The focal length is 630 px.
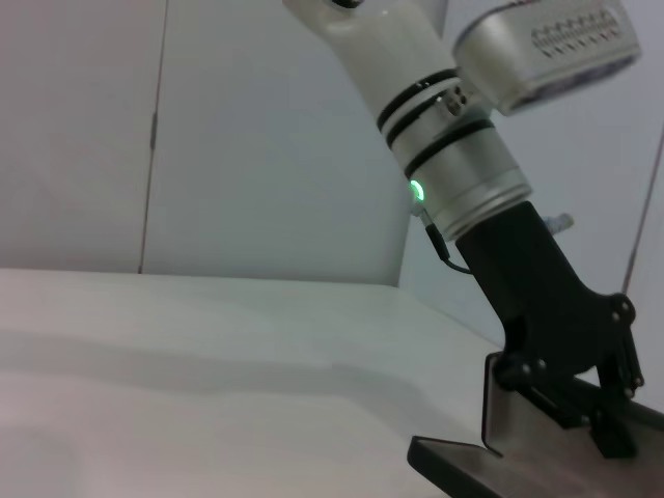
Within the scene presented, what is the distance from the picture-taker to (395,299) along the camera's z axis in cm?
85.0

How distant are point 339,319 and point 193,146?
28.1cm

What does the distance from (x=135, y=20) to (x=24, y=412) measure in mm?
469

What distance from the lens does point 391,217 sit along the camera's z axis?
0.93 meters

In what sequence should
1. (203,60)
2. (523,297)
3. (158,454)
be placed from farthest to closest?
(203,60), (158,454), (523,297)

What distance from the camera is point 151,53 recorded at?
2.398 feet

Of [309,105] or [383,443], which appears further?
[309,105]

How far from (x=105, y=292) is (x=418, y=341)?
1.126 ft

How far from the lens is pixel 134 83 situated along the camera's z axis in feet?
2.40

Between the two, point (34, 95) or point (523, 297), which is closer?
point (523, 297)

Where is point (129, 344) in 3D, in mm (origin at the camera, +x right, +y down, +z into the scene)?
(-186, 83, 559)

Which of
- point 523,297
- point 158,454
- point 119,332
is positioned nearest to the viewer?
point 523,297

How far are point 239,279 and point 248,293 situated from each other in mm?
58

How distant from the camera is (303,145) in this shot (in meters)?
0.84

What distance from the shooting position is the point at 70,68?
27.58 inches

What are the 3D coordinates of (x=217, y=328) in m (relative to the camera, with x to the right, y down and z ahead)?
(-0.123, 0.078, 0.637)

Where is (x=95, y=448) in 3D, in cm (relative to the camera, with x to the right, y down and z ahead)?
(-15.3, 12.4, 39.9)

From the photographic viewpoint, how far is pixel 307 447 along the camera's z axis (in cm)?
43.7

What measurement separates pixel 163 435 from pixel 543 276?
0.27 meters

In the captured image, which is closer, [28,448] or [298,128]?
[28,448]

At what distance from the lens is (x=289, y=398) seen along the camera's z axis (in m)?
0.51

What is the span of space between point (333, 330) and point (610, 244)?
0.953 ft

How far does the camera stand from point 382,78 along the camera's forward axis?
0.36 meters
